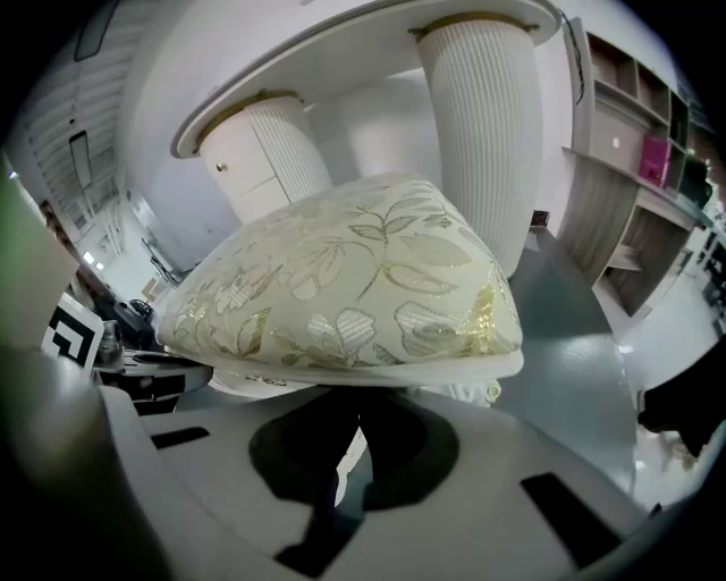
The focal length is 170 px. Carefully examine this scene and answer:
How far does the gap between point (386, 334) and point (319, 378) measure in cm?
4.4

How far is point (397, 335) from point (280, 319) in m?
0.06

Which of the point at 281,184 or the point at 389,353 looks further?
the point at 281,184

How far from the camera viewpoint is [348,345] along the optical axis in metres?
0.08

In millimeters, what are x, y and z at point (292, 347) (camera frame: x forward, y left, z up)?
(87, 38, -30)

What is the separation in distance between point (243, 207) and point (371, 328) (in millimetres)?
622

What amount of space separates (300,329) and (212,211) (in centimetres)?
181.4

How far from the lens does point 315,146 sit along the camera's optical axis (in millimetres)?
476

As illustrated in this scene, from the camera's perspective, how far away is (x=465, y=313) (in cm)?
7.3

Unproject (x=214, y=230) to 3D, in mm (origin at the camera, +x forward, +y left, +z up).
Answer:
(1326, 1446, 602)

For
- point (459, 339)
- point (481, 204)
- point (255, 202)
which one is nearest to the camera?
point (459, 339)

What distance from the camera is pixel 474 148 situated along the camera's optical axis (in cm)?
27.4

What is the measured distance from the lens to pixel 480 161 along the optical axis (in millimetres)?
288

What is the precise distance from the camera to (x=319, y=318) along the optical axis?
0.09 m

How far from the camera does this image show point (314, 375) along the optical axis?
0.09m

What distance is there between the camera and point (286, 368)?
0.09 m

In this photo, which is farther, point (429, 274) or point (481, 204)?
point (481, 204)
